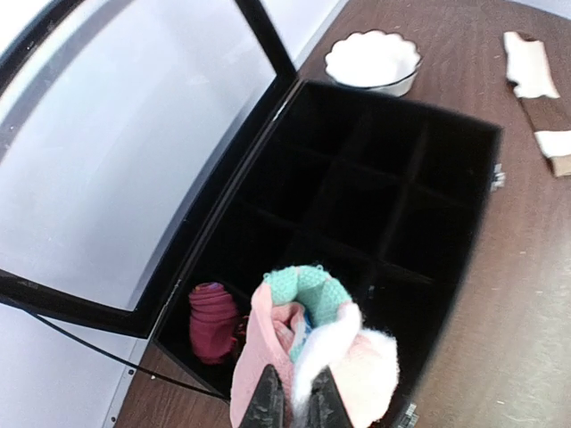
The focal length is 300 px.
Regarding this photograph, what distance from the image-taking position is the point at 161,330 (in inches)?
10.93

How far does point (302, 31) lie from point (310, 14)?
0.045m

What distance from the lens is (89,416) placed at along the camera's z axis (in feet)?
1.020

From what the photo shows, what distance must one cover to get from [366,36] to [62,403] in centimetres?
69.3

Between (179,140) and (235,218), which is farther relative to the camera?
(235,218)

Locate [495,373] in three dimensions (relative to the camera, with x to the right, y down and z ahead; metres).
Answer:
(0.204, 0.151, 0.230)

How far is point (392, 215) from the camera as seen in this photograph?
275 mm

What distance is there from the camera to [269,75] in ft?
1.148

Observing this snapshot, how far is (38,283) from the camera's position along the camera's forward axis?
0.178 meters

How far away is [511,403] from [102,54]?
492 mm

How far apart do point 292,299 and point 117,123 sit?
0.214 metres

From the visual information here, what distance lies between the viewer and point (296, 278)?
0.377 feet

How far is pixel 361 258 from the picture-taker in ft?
0.869

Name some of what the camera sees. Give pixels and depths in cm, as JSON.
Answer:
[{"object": "pink sock", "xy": [303, 352], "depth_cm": 8.8}]

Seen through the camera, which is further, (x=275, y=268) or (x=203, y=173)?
(x=203, y=173)

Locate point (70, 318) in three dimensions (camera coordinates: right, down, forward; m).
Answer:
(-0.186, 0.079, 0.194)

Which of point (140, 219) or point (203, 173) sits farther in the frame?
point (203, 173)

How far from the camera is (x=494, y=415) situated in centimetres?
21.3
